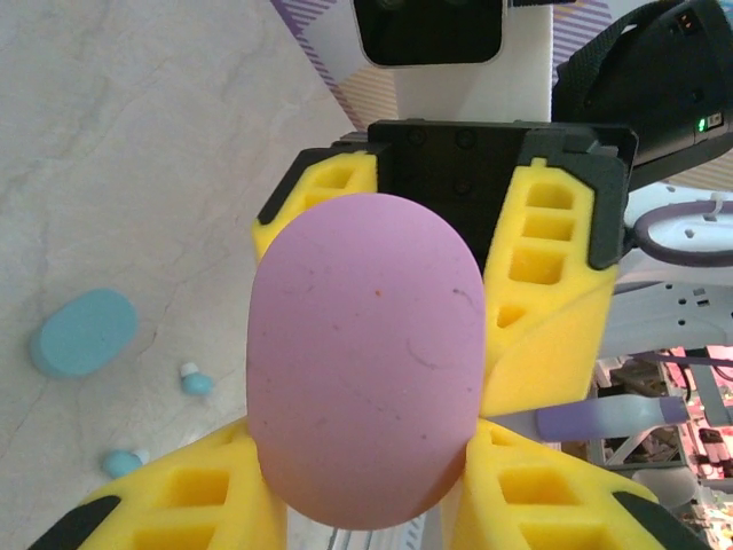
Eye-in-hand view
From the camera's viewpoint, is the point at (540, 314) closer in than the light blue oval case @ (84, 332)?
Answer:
yes
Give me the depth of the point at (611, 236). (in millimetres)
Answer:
94
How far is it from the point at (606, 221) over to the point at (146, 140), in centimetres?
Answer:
36.6
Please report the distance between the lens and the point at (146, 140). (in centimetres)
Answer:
36.5
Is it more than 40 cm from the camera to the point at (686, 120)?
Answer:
no
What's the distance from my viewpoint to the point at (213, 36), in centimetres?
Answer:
47.0
